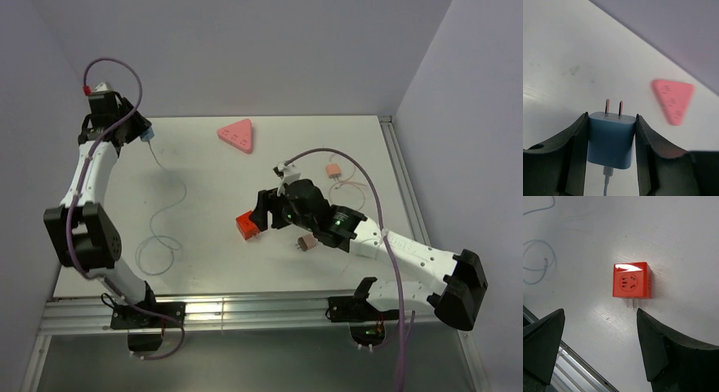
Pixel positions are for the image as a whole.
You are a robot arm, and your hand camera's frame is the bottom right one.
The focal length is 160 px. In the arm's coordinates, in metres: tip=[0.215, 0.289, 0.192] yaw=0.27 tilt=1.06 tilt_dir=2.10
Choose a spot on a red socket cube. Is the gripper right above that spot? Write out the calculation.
Red socket cube: at (631, 279)
Where the gripper would land: (643, 313)
Error right in the image ≈ -0.004 m
Error up in the image ≈ 0.055 m
Image right, in the arm's axes = (cos(yaw), sin(yaw)) = (cos(0.27), sin(0.27)) = (0.964, 0.267)
Image up, in the arm's axes = (-sin(yaw), cos(yaw)) = (-0.267, 0.964)
Move = error right * image right + error up * image up = -0.004 * (0.964, 0.267) + 0.055 * (-0.267, 0.964) = (-0.019, 0.052) m
Target = tip + move = (0.215, 0.289) + (-0.019, 0.052) = (0.196, 0.341) m
Length of the move = sqrt((-0.019)^2 + 0.052^2) = 0.055 m
Lined up (within 0.02 m)? 0.055 >= 0.02, so no
